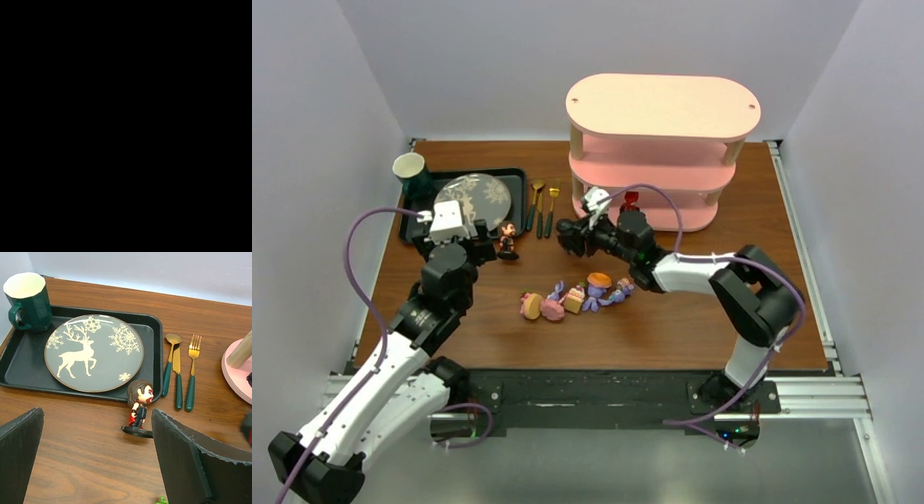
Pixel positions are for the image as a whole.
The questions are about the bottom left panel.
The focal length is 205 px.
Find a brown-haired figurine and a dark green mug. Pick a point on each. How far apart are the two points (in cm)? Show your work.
Brown-haired figurine: at (140, 408), depth ≈ 34.3 cm
Dark green mug: at (30, 302), depth ≈ 40.7 cm
Difference in the image plane ≈ 29.3 cm
Depth difference = 40.7 − 34.3 = 6.4 cm
Total distance = √(difference in the image plane² + depth difference²) = √(29.3² + 6.4²) = 30.0 cm
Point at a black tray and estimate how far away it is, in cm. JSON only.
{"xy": [11, 359], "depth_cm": 45.1}
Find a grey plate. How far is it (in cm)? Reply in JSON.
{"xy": [95, 352], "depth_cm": 45.7}
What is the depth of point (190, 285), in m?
0.564
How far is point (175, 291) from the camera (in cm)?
58.5
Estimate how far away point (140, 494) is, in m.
0.322
